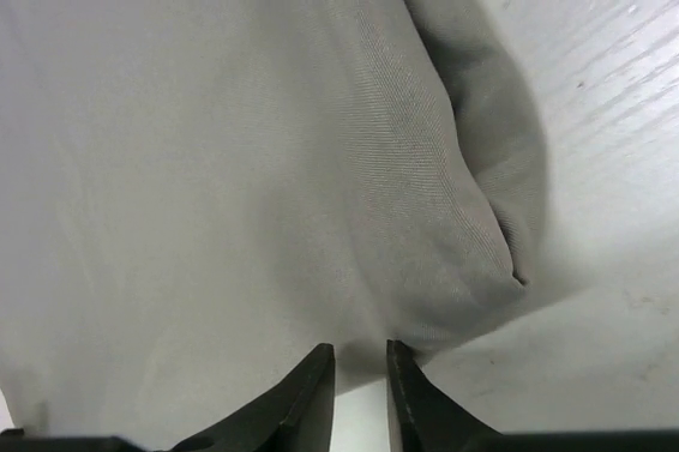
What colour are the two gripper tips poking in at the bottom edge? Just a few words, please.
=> Black or very dark
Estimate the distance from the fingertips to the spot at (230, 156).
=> about 0.103 meters
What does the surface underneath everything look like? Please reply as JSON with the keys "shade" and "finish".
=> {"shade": "whitish", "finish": "smooth and slightly shiny, with faint streaks"}
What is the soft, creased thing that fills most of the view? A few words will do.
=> A piece of folded fabric
